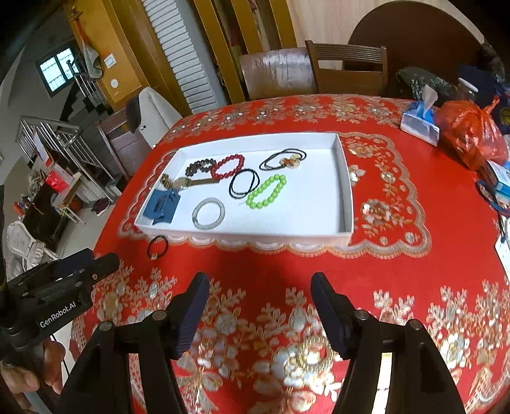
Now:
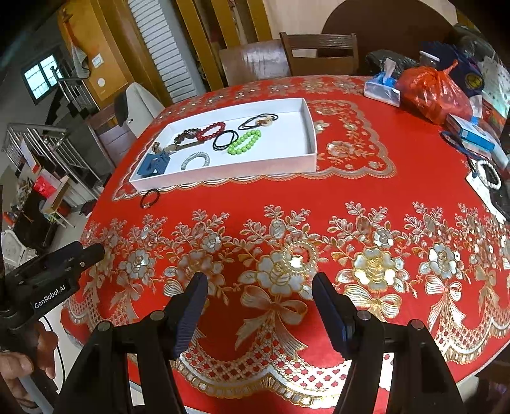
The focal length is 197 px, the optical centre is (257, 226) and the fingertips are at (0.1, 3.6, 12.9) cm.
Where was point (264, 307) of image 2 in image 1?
[275, 394]
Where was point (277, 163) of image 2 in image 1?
[305, 238]
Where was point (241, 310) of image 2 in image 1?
[253, 394]
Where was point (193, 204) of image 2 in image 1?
[206, 270]
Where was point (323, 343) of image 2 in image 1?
out of view
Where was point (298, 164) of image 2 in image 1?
[329, 241]
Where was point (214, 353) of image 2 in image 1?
out of view
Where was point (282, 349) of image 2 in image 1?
out of view
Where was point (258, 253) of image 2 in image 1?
[275, 344]
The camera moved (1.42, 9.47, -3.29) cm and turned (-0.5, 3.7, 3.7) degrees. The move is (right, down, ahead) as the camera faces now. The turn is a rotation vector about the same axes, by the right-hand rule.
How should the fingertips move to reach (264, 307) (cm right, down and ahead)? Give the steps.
In image 1: (275, 394)
Lens distortion: too large to triangulate
Depth by eye ~ 18.7 cm
Right of the camera ~ 0.7 cm
Down from the camera ~ 8.2 cm
From the fingertips = (right, down, depth) - fingertips = (0.7, 8.2, 18.7) - (0.1, 3.6, 12.9) = (0.6, 4.6, 5.8) cm
Between the fingers? no
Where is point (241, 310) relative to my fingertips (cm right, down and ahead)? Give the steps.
In image 1: (253, 394)
Lens distortion: too large to triangulate
Depth by eye ~ 18.9 cm
Right of the camera ~ -1.7 cm
Down from the camera ~ 8.6 cm
From the fingertips = (right, down, depth) - fingertips = (-1.7, 8.6, 18.9) - (0.1, 3.6, 12.9) = (-1.8, 5.0, 6.0) cm
Between the fingers? no
